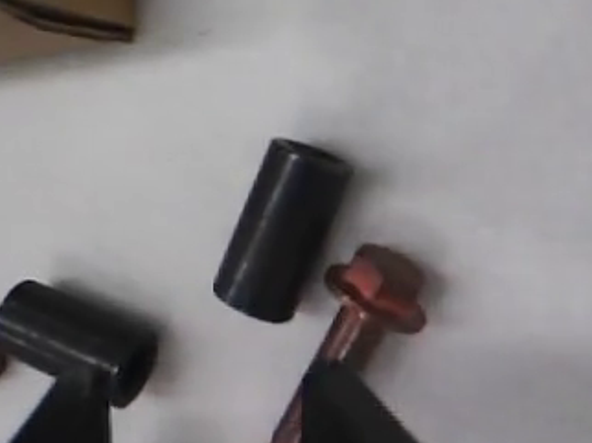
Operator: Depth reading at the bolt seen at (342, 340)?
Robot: approx. 18.2 cm
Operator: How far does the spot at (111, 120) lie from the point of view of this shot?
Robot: approx. 21.0 cm
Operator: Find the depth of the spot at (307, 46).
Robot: approx. 19.3 cm
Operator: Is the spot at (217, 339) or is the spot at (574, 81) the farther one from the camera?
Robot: the spot at (217, 339)
